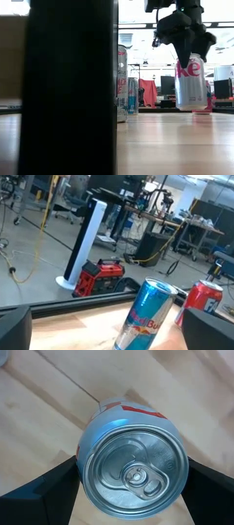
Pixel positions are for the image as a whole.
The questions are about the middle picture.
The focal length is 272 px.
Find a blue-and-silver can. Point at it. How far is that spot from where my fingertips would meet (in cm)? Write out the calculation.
Where the fingertips would meet: at (108, 319), depth ~ 11.0 cm
Blue-and-silver can: at (144, 323), depth ~ 39.0 cm
Ahead = object depth - fingertip depth = 39.0 - 11.0 = 28.0 cm
Right of the fingertips ~ 7.7 cm
Down from the fingertips ~ 5.6 cm
Distance = sqrt(ahead**2 + right**2 + down**2) = sqrt(28.0**2 + 7.7**2 + 5.6**2) = 29.6 cm
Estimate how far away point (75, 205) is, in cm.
498.3
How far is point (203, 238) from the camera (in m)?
4.60
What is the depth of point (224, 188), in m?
4.70
